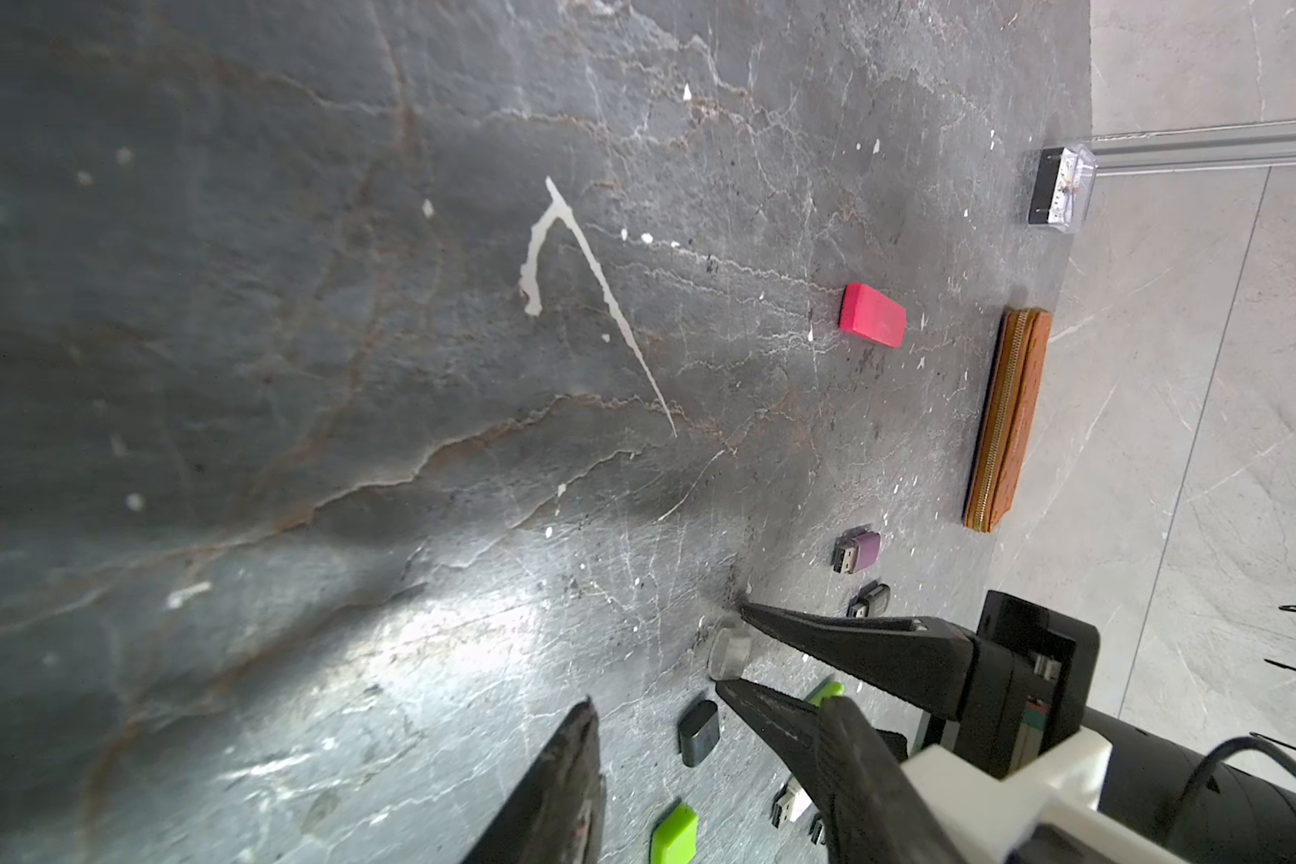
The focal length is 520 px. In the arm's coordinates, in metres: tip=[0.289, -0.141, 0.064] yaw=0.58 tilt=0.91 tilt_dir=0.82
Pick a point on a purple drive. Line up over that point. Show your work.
Purple drive: at (859, 551)
Going straight down, the gripper lands at: (547, 626)
Offset right in the picture ≈ 0.175 m
Offset up in the picture ≈ -0.048 m (measured in the arm's xy plane; from this camera angle, the point appears above the landing spot)
Picture right, in the arm's axes = (cos(yaw), sin(yaw)) = (cos(0.58), sin(0.58)) = (0.836, 0.548)
Picture up, in the arm's axes = (-sin(yaw), cos(yaw)) = (-0.548, 0.836)
Move = offset right × picture right + offset up × picture up = 0.175 × (0.836, 0.548) + (-0.048) × (-0.548, 0.836) = (0.173, 0.056) m
Target = tip + move = (0.289, -0.141) + (0.173, 0.056) = (0.462, -0.085) m
Distance to move = √(0.173² + 0.056²) = 0.182 m
Lined up to begin with (within 0.02 m)? 0.182 ≥ 0.02, so no
